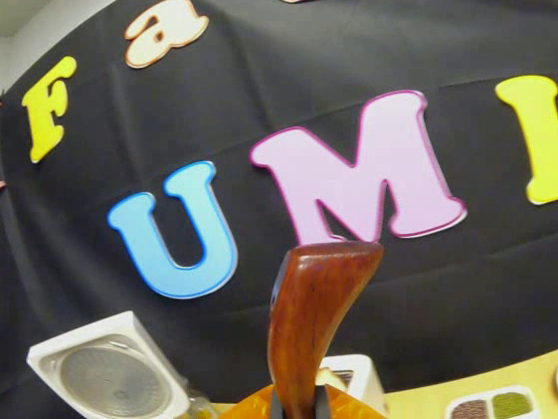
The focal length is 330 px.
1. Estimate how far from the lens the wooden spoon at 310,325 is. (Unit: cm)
Around 9.2 centimeters
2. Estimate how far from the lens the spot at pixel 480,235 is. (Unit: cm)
Around 53.3 centimeters
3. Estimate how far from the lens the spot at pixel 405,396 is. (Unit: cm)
Around 48.5 centimeters
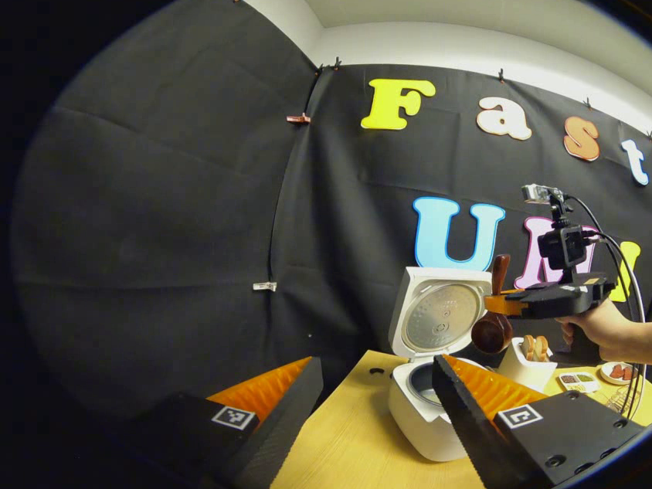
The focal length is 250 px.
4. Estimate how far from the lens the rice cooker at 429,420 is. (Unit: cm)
Around 27.7 centimeters
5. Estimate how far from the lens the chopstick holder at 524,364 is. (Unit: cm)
Around 39.5 centimeters
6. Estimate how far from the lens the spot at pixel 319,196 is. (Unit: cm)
Around 93.1 centimeters
